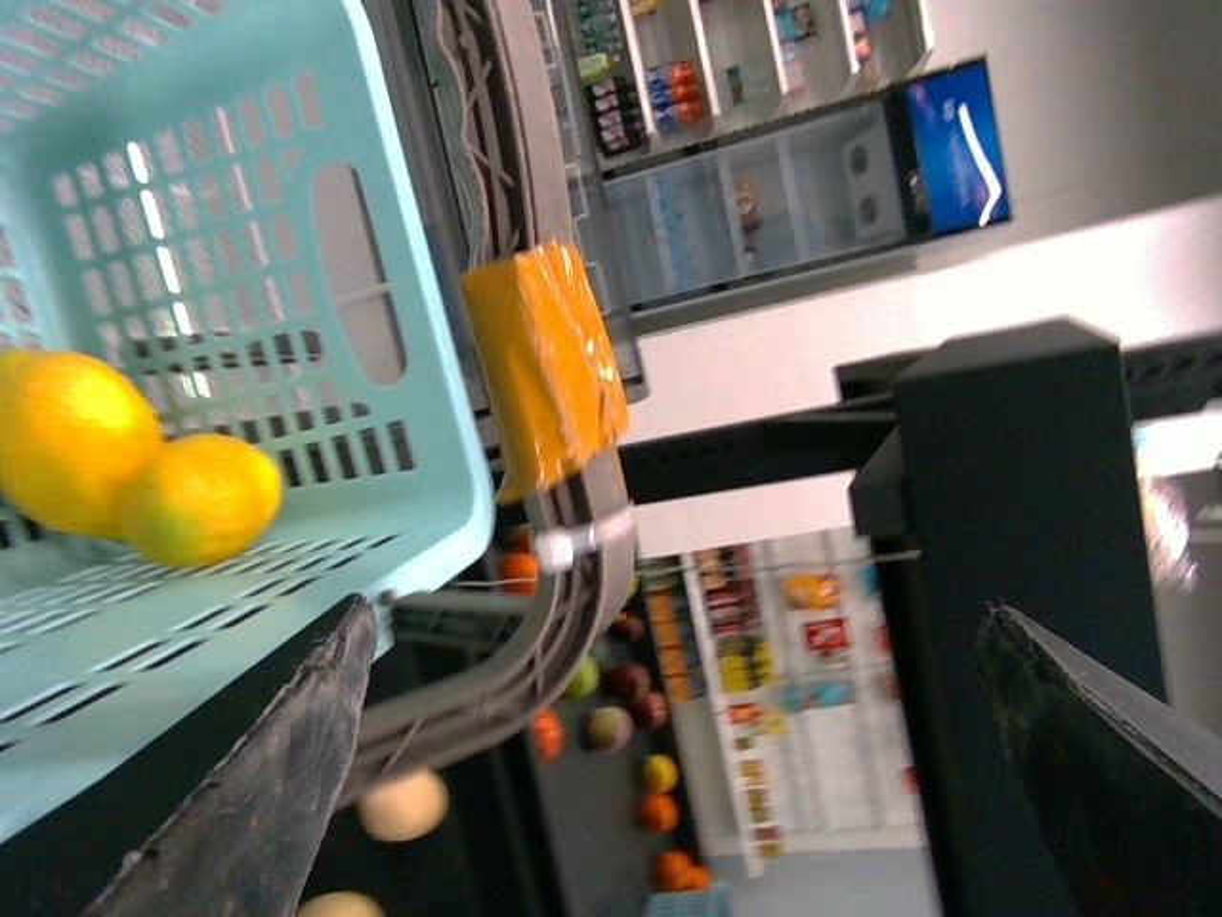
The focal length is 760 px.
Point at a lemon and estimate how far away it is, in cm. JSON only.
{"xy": [201, 501], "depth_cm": 31.8}
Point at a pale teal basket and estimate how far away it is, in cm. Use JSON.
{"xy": [287, 115], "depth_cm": 35.3}
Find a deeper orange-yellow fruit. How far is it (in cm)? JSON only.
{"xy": [67, 438], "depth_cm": 30.8}
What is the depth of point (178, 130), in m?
0.36
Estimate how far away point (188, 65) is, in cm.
34.3
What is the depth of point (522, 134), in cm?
15.8
